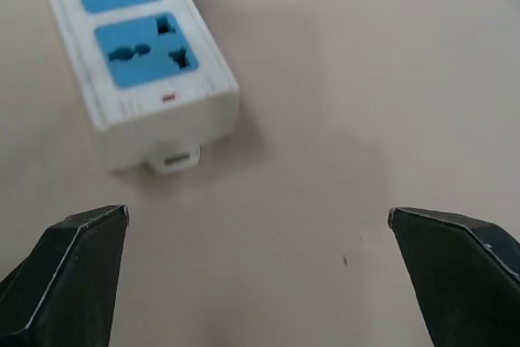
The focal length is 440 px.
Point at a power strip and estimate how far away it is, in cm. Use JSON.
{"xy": [159, 88], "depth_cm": 16.3}
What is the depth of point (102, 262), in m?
0.083
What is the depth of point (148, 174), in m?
0.182
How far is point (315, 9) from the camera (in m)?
0.245
